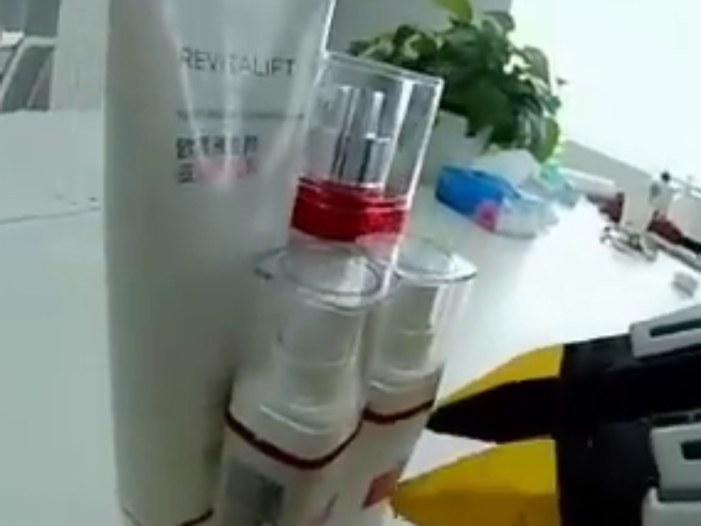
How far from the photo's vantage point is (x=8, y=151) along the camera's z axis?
1.857 feet

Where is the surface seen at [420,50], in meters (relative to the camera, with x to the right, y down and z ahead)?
(0.125, -0.359, 0.832)

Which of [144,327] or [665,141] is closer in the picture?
[144,327]

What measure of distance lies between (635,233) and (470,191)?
468mm

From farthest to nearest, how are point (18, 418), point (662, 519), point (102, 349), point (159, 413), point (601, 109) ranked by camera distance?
point (601, 109), point (102, 349), point (18, 418), point (159, 413), point (662, 519)

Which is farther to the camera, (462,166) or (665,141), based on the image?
(665,141)

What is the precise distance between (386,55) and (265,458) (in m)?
0.875

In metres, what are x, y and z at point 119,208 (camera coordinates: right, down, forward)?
(-0.045, -0.011, 0.095)

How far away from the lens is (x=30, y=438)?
0.613 ft

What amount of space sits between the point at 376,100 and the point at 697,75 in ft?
7.735

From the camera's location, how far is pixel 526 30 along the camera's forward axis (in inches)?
87.05

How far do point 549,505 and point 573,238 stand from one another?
31.38 inches

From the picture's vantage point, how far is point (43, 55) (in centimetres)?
159.3

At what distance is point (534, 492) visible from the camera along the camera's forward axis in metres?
0.102

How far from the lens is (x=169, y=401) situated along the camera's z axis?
0.115m

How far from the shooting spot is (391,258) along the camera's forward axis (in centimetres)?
13.3

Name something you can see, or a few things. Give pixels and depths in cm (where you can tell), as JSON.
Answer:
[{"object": "red band", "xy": [349, 213]}, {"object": "potted plant", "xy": [492, 77], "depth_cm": 80.1}, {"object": "white tube", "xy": [208, 198], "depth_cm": 10.2}]

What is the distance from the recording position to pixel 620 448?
101mm
